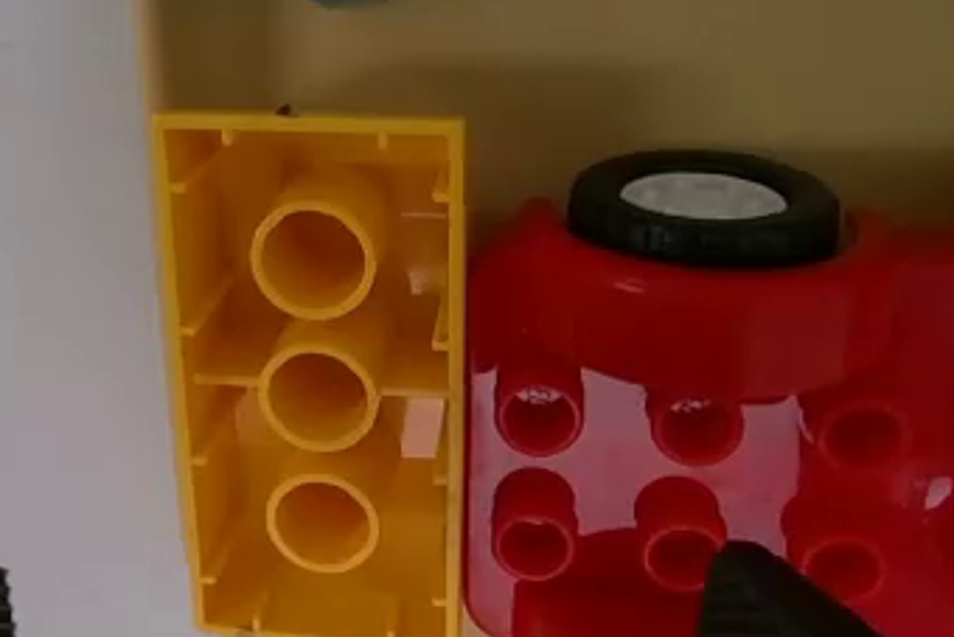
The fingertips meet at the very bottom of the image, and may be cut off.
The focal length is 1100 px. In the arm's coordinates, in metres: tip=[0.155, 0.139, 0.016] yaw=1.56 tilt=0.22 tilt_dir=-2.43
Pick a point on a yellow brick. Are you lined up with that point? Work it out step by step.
Yellow brick: at (324, 472)
Spot straight below the gripper: (399, 431)
Gap right in the image ~ -0.008 m
Gap up in the image ~ -0.003 m
Image right, in the arm's axes = (cos(yaw), sin(yaw)) = (cos(1.56), sin(1.56)) = (0.011, 1.000)
Image up, in the arm's axes = (-sin(yaw), cos(yaw)) = (-1.000, 0.011)
Move = gap right * image right + gap up * image up = -0.008 * (0.011, 1.000) + (-0.003) * (-1.000, 0.011) = (0.003, -0.008) m
New position = tip + move = (0.155, 0.139) + (0.003, -0.008) = (0.158, 0.131) m
Length of the move = sqrt(0.003**2 + (-0.008)**2) = 0.009 m
Lined up (within 0.02 m)? 0.009 < 0.02, so yes
